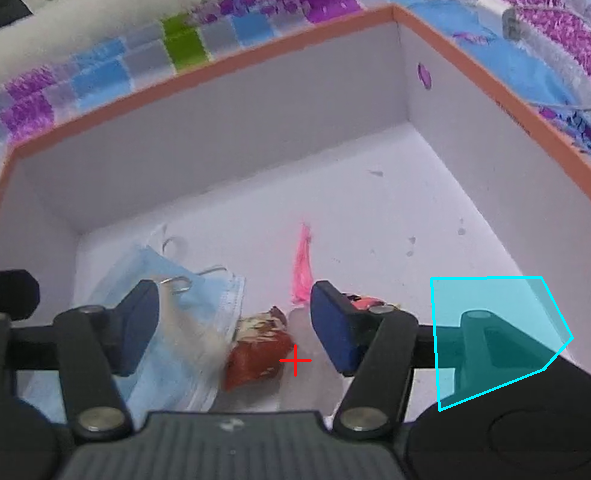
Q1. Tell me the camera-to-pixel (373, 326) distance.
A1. approx. 3.8 inches

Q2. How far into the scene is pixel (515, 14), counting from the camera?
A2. approx. 16.7 inches

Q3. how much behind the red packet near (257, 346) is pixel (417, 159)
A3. approx. 4.4 inches

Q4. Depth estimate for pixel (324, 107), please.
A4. approx. 14.1 inches

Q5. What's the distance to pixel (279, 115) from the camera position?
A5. approx. 13.9 inches

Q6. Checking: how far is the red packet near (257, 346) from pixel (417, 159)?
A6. approx. 8.2 inches

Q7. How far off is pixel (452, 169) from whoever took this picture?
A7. approx. 13.2 inches

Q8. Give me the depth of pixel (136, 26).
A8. approx. 21.7 inches

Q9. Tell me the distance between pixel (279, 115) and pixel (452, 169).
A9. approx. 5.8 inches

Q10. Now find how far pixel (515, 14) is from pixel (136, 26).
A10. approx. 19.9 inches

